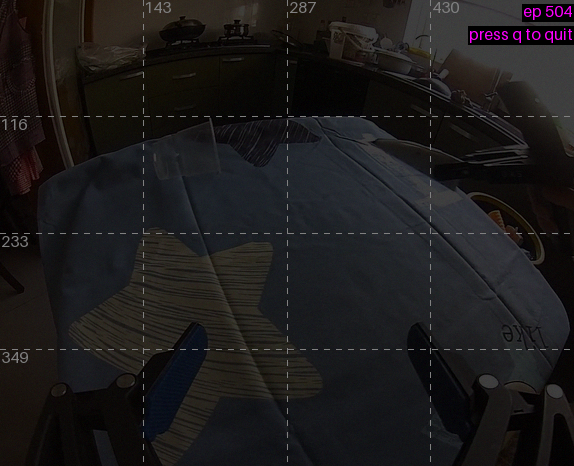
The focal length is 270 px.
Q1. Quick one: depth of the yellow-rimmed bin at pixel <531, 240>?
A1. 17.0in

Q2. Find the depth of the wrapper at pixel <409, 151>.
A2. 10.7in

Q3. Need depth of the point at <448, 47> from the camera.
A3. 42.6in

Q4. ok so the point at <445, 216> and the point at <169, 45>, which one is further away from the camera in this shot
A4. The point at <169, 45>

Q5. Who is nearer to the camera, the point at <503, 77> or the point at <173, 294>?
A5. The point at <173, 294>

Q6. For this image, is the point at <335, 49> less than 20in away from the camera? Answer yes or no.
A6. No

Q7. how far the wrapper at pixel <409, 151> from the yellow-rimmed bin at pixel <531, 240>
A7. 18.5in

